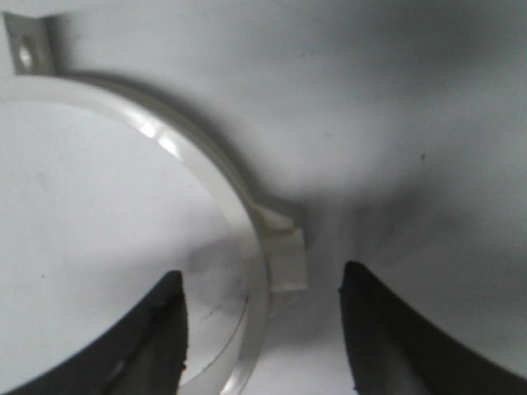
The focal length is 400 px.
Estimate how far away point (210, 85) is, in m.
0.124
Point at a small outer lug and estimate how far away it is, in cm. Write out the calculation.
Pixel: (25, 44)
Edges: (27, 17), (27, 74)
Apparent size = 74 - 17 = 57 px
Actual size ≈ 1.7 cm
Distance from the camera = focal length * actual size / apparent size = 400 * 1.7 / 57 = 11.9 cm
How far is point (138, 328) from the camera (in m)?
0.082
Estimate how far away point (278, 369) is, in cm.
14.7
